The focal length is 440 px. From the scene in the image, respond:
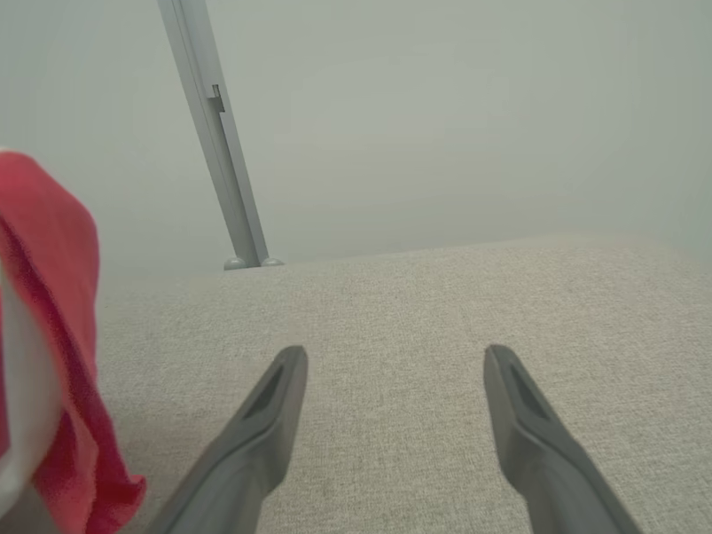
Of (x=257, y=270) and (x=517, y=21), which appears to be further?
(x=517, y=21)

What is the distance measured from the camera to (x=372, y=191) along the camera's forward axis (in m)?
0.701

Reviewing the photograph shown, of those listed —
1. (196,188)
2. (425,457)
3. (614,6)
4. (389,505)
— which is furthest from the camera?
(196,188)

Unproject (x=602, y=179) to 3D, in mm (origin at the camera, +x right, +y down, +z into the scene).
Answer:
(392, -139, 688)

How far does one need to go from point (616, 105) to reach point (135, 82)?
0.682m

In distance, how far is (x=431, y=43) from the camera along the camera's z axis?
61.0 centimetres

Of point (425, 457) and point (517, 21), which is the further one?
point (517, 21)

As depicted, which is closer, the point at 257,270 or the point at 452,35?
the point at 257,270

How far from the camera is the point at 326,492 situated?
19.1 cm

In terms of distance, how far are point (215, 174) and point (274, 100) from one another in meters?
0.149

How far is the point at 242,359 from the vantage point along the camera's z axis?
285mm

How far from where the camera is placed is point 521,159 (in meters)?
0.677

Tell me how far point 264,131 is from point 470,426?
55.9 cm

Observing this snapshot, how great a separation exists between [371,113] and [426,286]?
1.224 feet

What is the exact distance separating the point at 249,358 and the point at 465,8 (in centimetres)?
54.2

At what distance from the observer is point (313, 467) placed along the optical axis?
0.203 m

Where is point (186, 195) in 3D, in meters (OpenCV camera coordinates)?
(-0.264, -0.109, 0.721)

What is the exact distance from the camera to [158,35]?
0.625 metres

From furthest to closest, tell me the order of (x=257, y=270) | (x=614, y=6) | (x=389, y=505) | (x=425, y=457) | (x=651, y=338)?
(x=614, y=6) → (x=257, y=270) → (x=651, y=338) → (x=425, y=457) → (x=389, y=505)

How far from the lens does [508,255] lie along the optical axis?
16.24 inches

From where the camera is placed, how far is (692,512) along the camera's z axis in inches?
6.36

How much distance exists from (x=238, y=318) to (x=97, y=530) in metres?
0.183

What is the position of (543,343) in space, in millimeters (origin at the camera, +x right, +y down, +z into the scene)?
(121, 49, 271)
